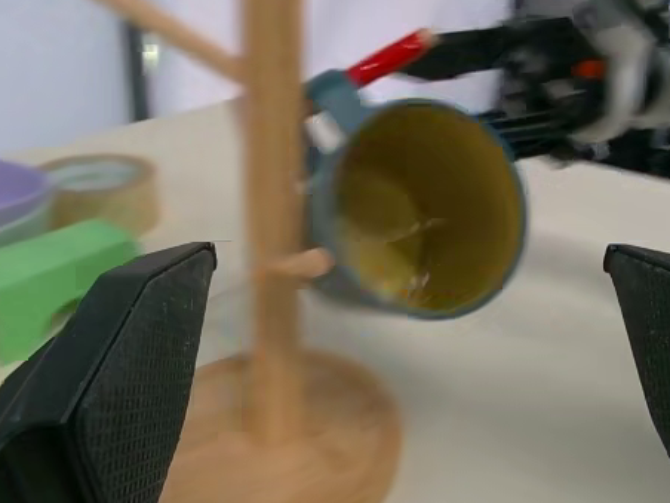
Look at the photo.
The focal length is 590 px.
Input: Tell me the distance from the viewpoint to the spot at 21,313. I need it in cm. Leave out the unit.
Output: 34.5
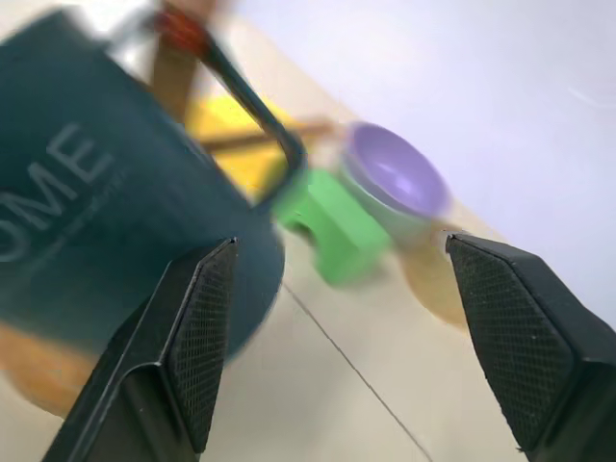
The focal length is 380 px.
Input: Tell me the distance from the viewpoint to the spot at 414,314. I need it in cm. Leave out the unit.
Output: 37.4
